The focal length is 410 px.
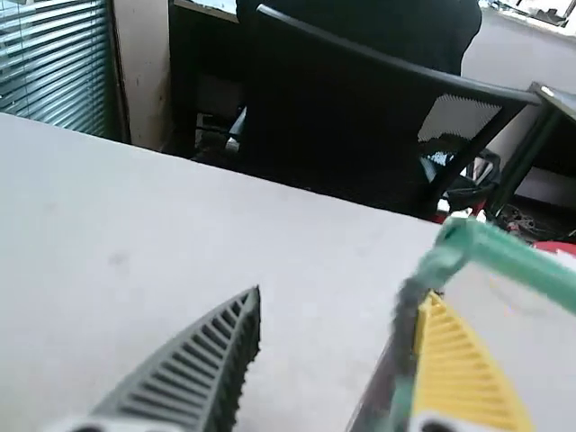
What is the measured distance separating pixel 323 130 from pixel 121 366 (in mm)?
585

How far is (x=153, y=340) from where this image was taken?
32.4 cm

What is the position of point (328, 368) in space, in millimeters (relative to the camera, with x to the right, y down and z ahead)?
(33, 126, 332)

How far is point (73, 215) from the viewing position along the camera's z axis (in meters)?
0.428

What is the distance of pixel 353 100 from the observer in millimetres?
721

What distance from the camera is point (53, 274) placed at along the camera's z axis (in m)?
0.360

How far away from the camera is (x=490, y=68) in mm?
2090

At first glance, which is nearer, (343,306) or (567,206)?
(343,306)

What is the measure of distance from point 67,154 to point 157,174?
0.383ft

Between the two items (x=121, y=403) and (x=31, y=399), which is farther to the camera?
(x=31, y=399)

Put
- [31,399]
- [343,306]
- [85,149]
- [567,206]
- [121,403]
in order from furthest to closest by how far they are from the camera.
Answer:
[567,206] → [85,149] → [343,306] → [31,399] → [121,403]

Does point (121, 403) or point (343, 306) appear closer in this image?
point (121, 403)

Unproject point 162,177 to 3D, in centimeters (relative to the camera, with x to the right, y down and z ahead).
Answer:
(-15.8, -4.6, 51.7)

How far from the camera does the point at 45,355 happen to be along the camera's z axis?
29.8 cm

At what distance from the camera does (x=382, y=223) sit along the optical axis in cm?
52.1

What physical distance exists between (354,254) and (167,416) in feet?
1.293

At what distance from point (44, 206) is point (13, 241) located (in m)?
0.060

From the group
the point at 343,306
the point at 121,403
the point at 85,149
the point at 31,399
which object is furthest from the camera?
the point at 85,149

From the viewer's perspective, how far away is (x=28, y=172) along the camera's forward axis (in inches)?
18.71

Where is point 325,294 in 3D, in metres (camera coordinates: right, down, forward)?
(0.038, 0.079, 0.400)

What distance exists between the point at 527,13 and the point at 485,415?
2410 millimetres

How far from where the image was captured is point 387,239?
19.44 inches

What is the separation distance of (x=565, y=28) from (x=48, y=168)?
7.722ft
